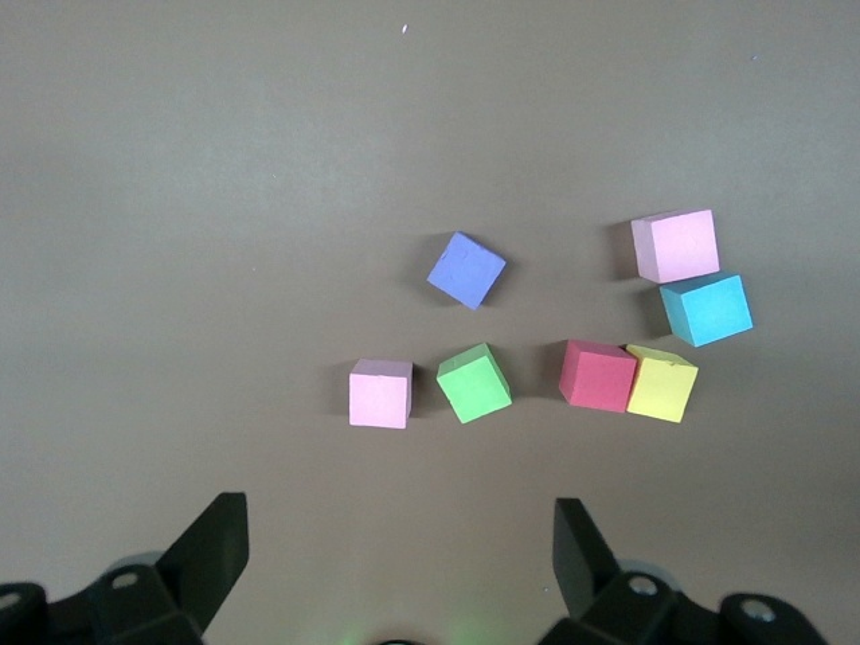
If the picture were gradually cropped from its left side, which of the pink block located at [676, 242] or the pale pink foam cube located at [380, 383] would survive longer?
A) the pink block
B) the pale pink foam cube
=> A
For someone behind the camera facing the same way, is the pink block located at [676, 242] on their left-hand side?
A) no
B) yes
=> A
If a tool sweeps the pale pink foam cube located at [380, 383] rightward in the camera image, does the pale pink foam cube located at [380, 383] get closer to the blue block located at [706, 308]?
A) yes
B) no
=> A
